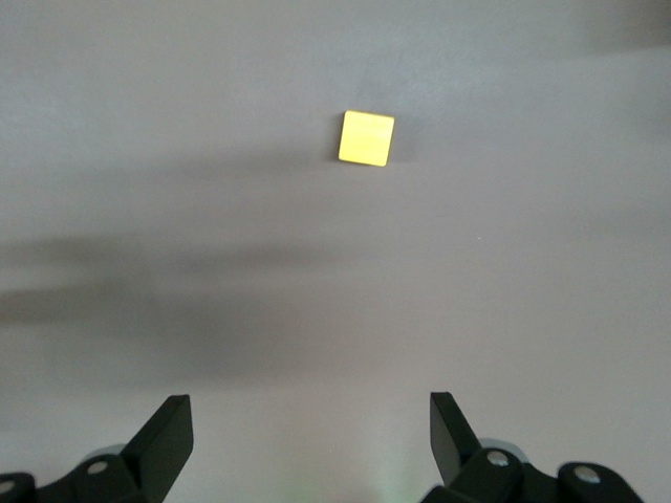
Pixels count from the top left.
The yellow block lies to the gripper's right.
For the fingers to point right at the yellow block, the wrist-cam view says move up.
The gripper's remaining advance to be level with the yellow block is 27 centimeters.
